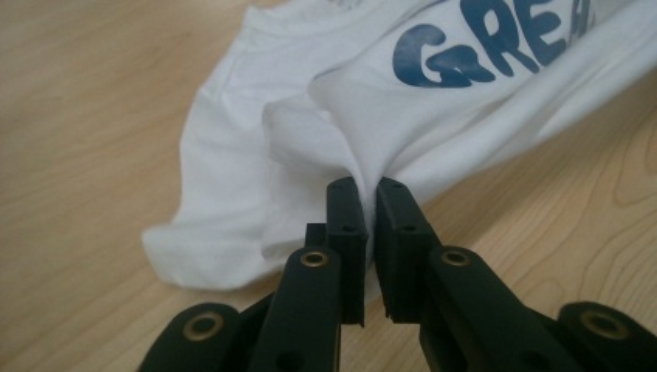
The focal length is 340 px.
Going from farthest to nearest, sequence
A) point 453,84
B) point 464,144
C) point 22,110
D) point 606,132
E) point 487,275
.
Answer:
point 22,110, point 606,132, point 453,84, point 464,144, point 487,275

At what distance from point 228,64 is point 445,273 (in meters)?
0.21

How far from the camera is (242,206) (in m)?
0.17

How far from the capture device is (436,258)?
7.2cm

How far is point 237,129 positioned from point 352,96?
0.08m

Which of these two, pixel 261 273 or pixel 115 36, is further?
pixel 115 36

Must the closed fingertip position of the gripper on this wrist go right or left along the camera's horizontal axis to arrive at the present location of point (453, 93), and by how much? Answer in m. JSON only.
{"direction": "right", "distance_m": 0.039}

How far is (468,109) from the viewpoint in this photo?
0.416 ft

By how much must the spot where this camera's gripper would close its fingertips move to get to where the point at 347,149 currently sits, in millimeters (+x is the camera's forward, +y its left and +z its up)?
(2, 3, 20)

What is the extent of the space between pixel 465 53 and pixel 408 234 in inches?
4.00

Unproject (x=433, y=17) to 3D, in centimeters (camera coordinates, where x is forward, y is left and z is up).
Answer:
(15.3, -4.8, 7.7)

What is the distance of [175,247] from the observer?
156 mm

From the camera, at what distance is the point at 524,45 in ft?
0.46

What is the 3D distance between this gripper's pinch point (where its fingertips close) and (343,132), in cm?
3.0

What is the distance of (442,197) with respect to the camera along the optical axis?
0.551 ft

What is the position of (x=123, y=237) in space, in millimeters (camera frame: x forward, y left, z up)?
(170, 105, -26)

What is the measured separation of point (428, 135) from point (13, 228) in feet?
0.70

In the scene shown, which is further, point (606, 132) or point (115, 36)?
point (115, 36)

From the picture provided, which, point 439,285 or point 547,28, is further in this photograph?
point 547,28

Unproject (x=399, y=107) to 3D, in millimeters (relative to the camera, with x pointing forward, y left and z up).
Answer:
(128, -27, 30)

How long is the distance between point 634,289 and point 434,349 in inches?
5.04

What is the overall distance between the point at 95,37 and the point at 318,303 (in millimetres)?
304

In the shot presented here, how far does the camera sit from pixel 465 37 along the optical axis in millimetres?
144

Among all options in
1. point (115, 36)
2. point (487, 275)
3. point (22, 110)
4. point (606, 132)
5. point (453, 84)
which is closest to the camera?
point (487, 275)

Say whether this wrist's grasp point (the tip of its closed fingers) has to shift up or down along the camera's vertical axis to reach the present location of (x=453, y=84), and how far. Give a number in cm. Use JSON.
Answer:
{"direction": "up", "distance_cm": 4.8}

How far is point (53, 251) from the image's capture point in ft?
0.55

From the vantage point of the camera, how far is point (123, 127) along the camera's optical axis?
8.23 inches
